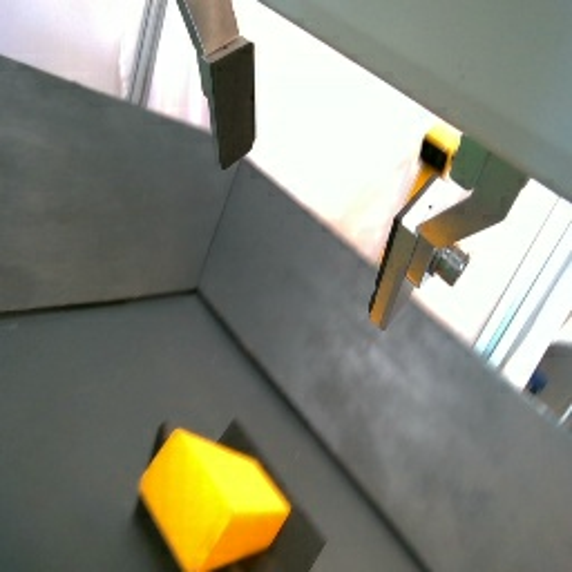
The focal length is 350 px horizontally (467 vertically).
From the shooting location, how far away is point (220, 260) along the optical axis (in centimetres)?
56.5

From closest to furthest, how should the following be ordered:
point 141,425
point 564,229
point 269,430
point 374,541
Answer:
1. point 141,425
2. point 374,541
3. point 269,430
4. point 564,229

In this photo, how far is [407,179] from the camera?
0.586 meters

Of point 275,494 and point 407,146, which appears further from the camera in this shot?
point 407,146

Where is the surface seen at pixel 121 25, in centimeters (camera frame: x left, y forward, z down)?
(41.1, 90.5, -51.5)

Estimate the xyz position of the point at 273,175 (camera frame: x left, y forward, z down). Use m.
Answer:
(0.012, 0.740, -0.179)

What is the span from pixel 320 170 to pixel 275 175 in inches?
4.16

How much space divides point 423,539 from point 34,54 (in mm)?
1041

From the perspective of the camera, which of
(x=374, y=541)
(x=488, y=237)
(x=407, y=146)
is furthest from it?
(x=407, y=146)

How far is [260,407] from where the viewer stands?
438mm

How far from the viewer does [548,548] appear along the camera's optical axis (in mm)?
367

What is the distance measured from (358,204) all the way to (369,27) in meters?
0.578

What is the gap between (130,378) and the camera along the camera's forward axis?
37.5 cm

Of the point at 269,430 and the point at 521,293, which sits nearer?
the point at 269,430

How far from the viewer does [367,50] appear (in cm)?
7.6

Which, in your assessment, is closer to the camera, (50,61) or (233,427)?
(233,427)

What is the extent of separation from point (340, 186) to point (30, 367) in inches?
20.36

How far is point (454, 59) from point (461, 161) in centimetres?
3.2

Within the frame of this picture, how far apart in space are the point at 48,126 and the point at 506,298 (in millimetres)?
609

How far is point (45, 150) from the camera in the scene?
0.389 m

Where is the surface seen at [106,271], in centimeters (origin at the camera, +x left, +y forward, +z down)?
(21.5, 43.3, -1.6)

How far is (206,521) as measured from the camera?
0.176 metres

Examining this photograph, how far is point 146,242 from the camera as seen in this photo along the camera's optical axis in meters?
0.482
